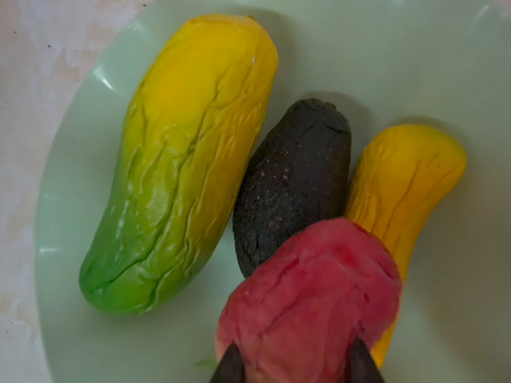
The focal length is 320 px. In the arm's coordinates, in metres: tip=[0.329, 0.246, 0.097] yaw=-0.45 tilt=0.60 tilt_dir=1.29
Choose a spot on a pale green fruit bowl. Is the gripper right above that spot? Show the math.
Pale green fruit bowl: at (392, 42)
Going straight down, the gripper lands at: (288, 360)
Error right in the picture ≈ 0.042 m
Error up in the picture ≈ 0.110 m
Picture right, in the arm's axes = (cos(yaw), sin(yaw)) = (cos(-0.45), sin(-0.45)) = (0.900, -0.435)
Picture up, in the arm's axes = (-sin(yaw), cos(yaw)) = (0.435, 0.900)
Move = error right · picture right + error up · picture up = 0.042 · (0.900, -0.435) + 0.110 · (0.435, 0.900) = (0.086, 0.081) m
Target = tip + move = (0.329, 0.246) + (0.086, 0.081) = (0.415, 0.327) m
Distance to move = √(0.086² + 0.081²) = 0.118 m
Lined up (within 0.02 m)? 0.118 ≥ 0.02, so no
